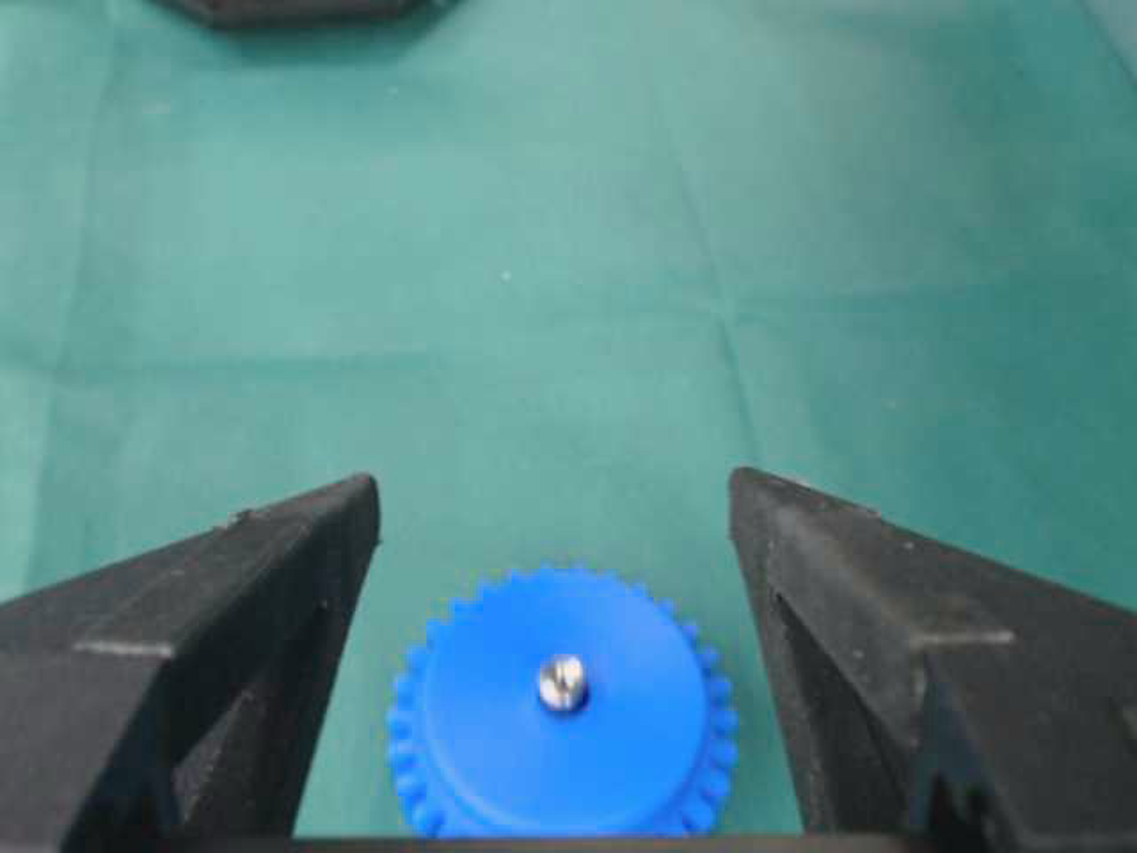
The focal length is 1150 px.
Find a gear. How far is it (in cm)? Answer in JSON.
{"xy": [491, 750], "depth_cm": 27.1}
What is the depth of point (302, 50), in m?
0.488
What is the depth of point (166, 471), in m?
0.374
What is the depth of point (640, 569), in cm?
35.8
